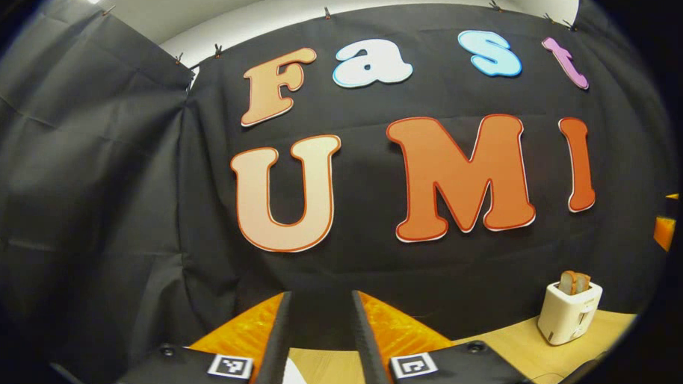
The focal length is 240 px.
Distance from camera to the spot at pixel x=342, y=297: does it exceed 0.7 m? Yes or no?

no

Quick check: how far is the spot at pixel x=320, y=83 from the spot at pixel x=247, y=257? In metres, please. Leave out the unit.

0.641

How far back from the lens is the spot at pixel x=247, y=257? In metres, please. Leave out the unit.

0.637

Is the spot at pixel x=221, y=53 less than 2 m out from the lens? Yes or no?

yes

